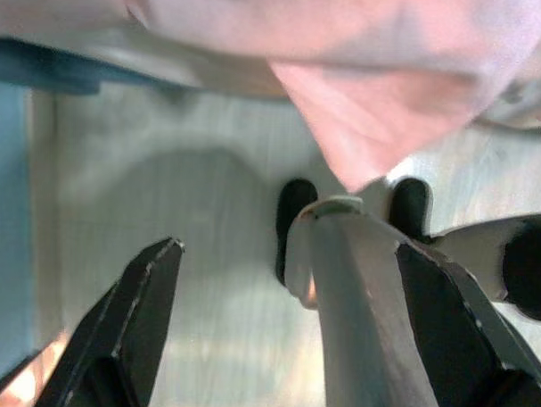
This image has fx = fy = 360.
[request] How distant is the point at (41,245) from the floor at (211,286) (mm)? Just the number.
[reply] 284
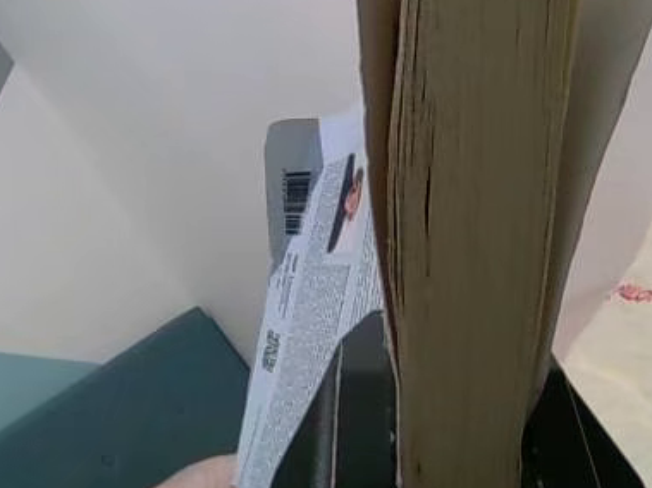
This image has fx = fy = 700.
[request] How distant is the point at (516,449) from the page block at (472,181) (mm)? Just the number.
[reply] 28
